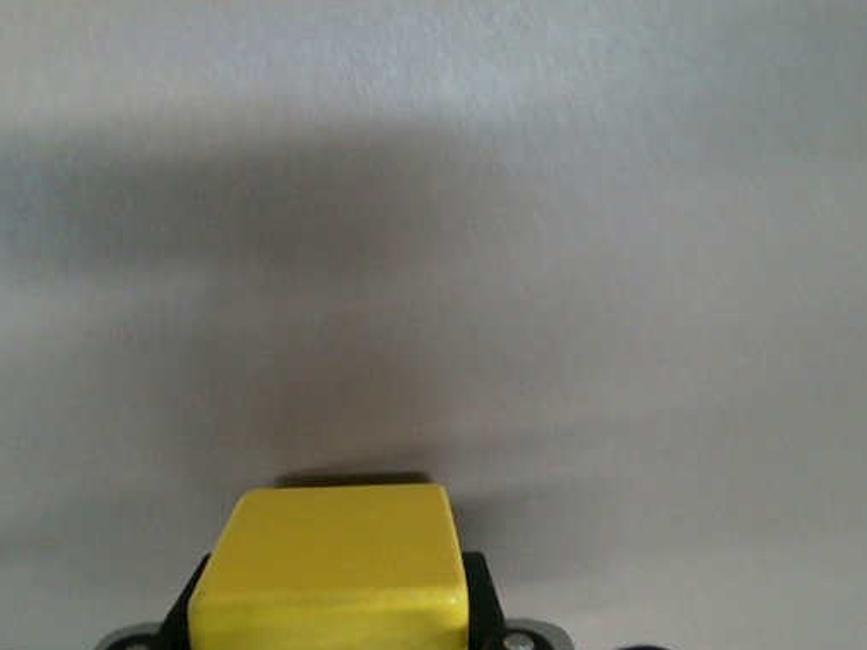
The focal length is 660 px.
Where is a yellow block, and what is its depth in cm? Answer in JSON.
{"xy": [327, 606], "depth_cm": 11.3}
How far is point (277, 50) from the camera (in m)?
0.14
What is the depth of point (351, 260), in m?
0.15
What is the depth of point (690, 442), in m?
0.17
